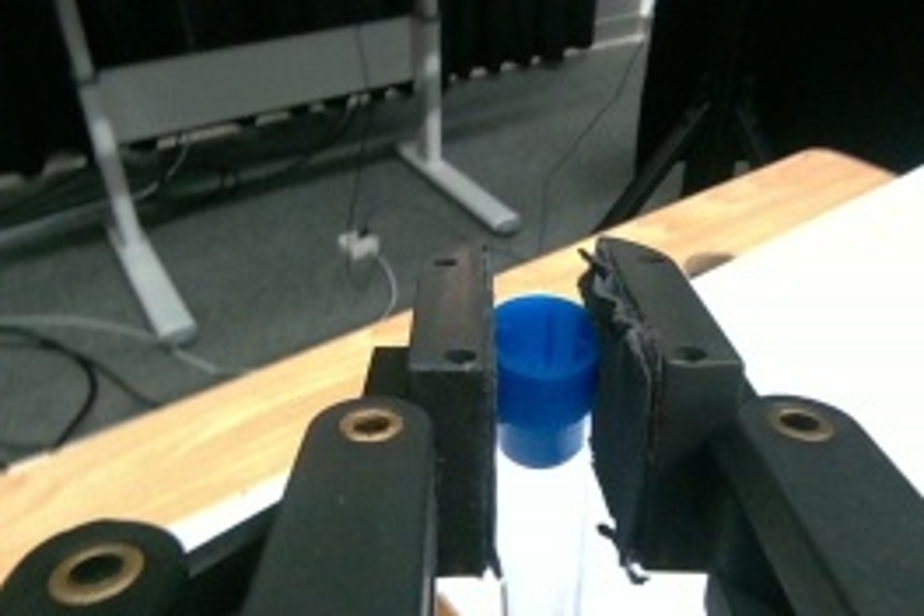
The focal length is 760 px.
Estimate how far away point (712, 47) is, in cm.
148.0
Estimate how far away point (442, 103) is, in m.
2.366
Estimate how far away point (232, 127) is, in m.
2.217
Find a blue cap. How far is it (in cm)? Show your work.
Position in the image: (544, 323)
Edges: (546, 295), (546, 463)
Span in pixels = 463 − 295 = 168 px
True span ≈ 2.1 cm
Distance = focal length × true span ÷ span in pixels = 760 × 2.1 ÷ 168 = 9.5 cm
